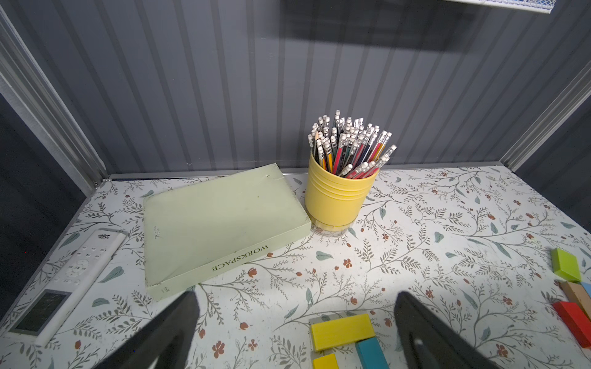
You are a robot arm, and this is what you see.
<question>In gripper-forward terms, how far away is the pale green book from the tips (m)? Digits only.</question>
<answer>0.250</answer>
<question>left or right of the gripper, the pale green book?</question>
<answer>left</answer>
